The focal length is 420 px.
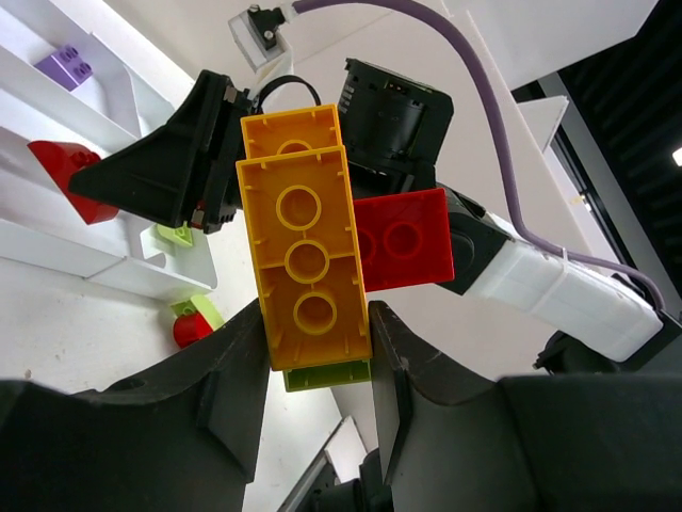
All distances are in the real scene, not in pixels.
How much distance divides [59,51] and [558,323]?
1.702 feet

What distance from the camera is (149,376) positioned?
8.1 centimetres

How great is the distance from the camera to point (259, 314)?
0.127 m

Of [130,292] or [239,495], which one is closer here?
[239,495]

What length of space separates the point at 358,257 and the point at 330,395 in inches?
27.91

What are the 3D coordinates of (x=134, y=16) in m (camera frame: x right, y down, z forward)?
(-0.319, -0.376, 0.632)

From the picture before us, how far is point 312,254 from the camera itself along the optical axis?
0.423 ft

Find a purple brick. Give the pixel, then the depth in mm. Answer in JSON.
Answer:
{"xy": [62, 66], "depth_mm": 383}

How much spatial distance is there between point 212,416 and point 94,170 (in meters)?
0.252

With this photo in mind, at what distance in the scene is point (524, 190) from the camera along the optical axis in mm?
772

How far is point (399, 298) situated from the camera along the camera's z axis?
815 millimetres

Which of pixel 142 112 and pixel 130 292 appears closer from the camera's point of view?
pixel 130 292

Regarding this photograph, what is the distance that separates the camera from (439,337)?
794mm

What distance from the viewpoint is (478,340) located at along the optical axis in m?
0.776

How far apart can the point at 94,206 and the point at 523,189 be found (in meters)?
0.712

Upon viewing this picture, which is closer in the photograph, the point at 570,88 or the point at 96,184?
the point at 96,184

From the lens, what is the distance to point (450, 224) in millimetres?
288

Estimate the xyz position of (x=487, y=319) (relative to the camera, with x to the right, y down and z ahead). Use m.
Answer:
(0.269, 0.107, 0.774)

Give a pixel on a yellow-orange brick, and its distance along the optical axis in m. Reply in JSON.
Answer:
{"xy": [304, 256], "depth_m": 0.129}
